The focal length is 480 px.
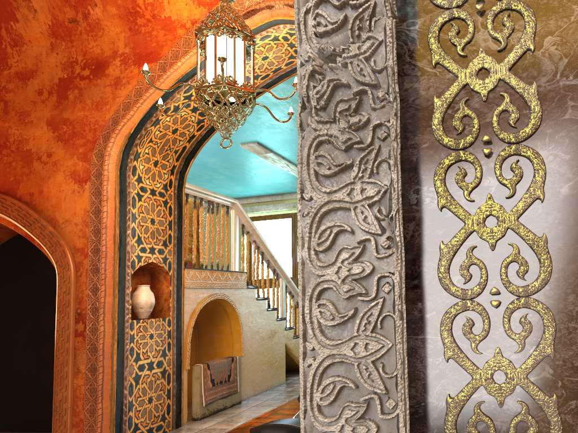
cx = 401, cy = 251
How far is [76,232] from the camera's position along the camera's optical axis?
519 centimetres

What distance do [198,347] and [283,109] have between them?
392 cm

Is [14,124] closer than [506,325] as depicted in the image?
No

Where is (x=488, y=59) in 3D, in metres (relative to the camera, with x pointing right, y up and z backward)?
(0.19, 0.44, -1.11)

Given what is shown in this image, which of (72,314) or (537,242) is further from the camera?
(72,314)

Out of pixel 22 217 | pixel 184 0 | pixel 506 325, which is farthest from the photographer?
pixel 22 217

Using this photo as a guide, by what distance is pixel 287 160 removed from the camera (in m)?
10.1

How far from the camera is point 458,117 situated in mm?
1112

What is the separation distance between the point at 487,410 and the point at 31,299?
720cm

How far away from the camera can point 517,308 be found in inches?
41.3

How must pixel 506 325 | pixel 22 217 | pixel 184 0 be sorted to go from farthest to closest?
pixel 22 217, pixel 184 0, pixel 506 325

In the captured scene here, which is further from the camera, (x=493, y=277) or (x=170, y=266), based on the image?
(x=170, y=266)

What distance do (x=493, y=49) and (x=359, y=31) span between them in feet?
1.02

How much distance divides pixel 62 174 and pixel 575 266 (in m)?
6.00

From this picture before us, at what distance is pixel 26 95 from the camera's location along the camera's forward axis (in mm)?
5479

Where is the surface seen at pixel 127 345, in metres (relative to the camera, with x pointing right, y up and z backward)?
(-2.97, -1.02, -5.19)

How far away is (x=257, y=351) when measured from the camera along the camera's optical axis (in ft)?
25.8

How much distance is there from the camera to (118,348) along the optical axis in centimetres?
506

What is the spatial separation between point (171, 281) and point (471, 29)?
5736 millimetres

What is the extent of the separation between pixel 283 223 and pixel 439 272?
12.7 meters

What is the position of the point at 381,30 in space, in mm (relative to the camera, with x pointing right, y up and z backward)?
(-60, 494, -1075)

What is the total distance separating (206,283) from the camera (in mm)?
6596

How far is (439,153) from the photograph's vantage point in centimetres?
112
